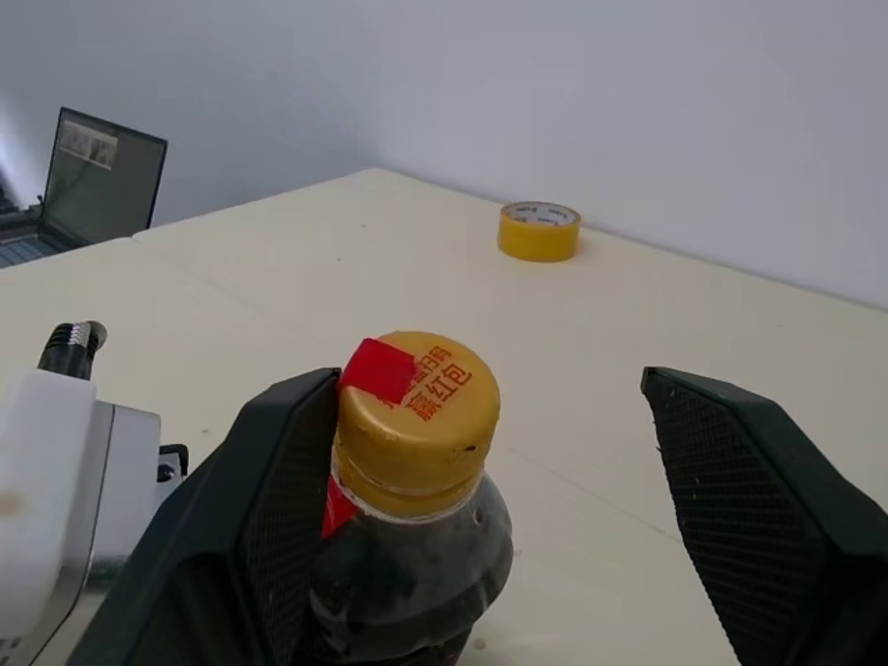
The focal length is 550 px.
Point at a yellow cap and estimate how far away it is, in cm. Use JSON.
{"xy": [411, 457], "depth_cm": 9.0}
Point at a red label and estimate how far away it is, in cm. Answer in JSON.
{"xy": [340, 509], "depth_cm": 10.4}
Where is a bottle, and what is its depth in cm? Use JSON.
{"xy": [414, 558], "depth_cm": 10.7}
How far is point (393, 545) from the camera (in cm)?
10.5
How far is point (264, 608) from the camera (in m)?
0.064
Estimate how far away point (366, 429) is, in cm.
9.1
